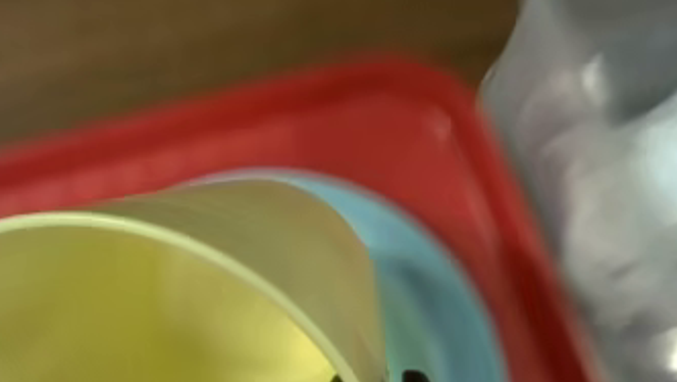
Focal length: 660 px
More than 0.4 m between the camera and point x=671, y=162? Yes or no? no
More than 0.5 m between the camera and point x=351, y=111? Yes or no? no
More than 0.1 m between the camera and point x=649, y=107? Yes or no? yes
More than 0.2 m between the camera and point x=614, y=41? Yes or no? yes
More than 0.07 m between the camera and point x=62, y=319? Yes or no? yes
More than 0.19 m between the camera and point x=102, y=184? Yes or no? yes
